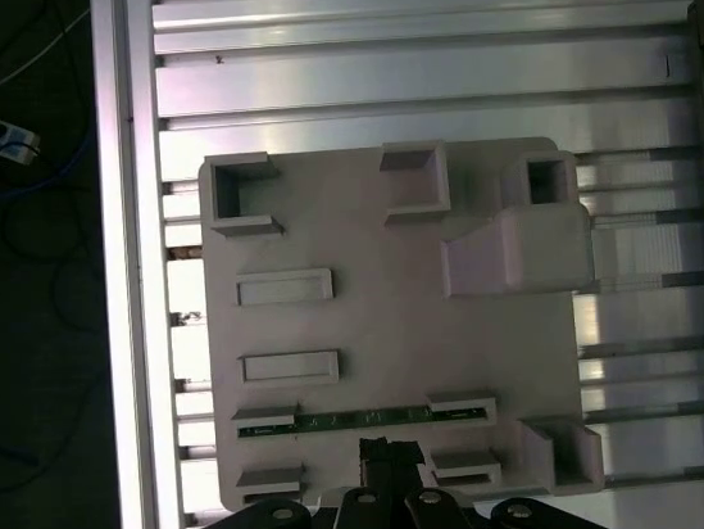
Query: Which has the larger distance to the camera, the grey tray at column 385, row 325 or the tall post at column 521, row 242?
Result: The grey tray.
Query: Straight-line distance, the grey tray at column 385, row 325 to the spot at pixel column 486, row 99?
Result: Roughly 15.3 cm.
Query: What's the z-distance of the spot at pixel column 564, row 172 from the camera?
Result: Roughly 26.9 cm.
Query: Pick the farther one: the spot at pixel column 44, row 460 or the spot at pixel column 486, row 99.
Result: The spot at pixel column 44, row 460.
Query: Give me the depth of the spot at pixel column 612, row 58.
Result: Roughly 31.6 cm.
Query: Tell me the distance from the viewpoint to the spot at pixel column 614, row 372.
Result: Roughly 30.8 cm.
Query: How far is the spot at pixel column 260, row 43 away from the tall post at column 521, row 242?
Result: Roughly 22.8 cm.
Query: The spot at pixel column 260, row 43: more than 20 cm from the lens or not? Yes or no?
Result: Yes.
